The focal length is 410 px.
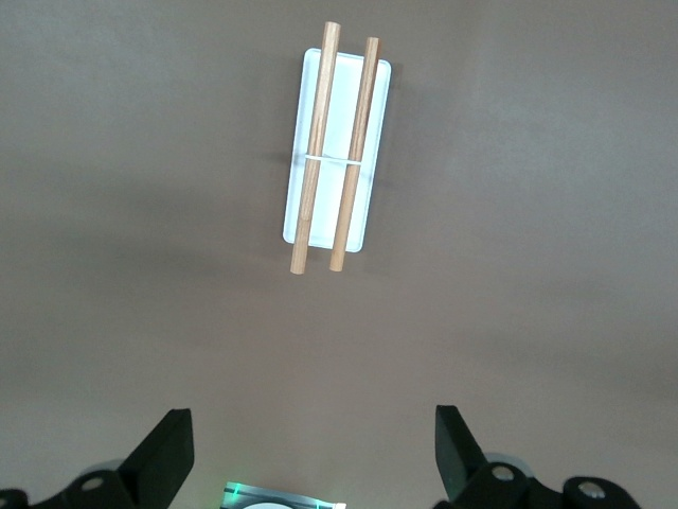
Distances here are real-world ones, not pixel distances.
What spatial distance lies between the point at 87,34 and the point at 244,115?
0.665 ft

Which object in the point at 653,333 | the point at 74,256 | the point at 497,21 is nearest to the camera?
the point at 497,21

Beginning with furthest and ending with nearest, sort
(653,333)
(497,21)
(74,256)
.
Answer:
(653,333), (74,256), (497,21)

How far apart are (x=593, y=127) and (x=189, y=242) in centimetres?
54.4

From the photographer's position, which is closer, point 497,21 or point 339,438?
point 497,21

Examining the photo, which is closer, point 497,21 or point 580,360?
point 497,21

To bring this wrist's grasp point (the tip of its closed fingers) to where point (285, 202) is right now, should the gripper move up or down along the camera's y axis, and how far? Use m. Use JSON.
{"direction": "up", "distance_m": 0.136}

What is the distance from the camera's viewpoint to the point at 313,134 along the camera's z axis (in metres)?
0.390

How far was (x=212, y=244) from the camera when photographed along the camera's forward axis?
0.549 meters

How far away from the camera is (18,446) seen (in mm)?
623

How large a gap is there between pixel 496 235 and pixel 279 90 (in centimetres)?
33.7

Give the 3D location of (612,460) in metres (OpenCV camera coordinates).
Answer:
(0.428, 0.319, 0.644)

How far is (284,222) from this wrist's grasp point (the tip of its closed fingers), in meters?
0.393

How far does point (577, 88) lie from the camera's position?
1.655ft

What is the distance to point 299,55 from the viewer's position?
19.38 inches

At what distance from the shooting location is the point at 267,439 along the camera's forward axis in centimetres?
62.6

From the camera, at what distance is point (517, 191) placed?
535 mm

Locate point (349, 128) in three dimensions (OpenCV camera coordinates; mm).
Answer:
(8, -162, 511)

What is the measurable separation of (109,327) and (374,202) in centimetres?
41.0

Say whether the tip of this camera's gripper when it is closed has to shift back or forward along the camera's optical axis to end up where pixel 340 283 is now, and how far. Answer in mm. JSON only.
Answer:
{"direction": "forward", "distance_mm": 400}

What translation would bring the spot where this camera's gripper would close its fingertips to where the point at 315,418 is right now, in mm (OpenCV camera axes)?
(-31, 178, 454)

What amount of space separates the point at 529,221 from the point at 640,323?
0.234 m

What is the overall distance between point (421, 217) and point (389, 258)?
6.8cm

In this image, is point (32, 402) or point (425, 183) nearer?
point (425, 183)

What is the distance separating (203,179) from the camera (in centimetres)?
52.7

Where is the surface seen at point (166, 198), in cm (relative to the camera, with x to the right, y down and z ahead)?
(-22.8, -7.8, 53.2)

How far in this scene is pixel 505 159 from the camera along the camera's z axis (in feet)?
1.722
